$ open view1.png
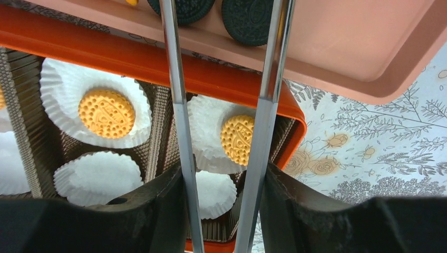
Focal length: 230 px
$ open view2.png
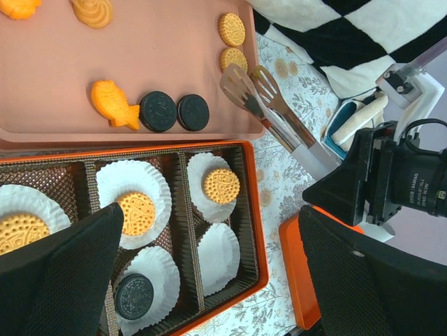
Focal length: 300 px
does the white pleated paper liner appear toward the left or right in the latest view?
left

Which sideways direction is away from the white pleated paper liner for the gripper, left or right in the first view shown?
right

